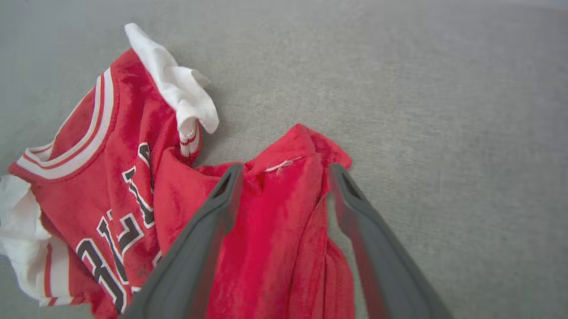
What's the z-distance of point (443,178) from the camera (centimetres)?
About 15.1 cm from the camera.
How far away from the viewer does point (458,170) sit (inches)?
About 6.0 in from the camera.
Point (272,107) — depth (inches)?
Point (272,107) sits about 7.8 in away.
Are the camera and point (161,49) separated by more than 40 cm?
No
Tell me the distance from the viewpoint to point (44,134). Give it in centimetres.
I'd estimate 24.0 cm.
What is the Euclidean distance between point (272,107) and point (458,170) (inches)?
Somewhere around 6.0 in.
